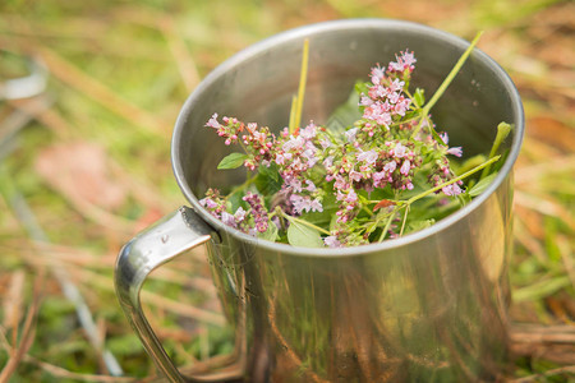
Looking at the brown dried leaf at (81, 174), how wide is it in mm? About 24 mm, judging by the image.
Give me the width of the green stem at (447, 81), please. (Unit: mm) I'd put it at 2 mm.
I want to know how far the green stem at (447, 81) is from the camera. (Unit: mm) Depth: 212 mm.
quick check: the brown dried leaf at (81, 174) or the green leaf at (345, 114) closer to cam? The green leaf is closest.
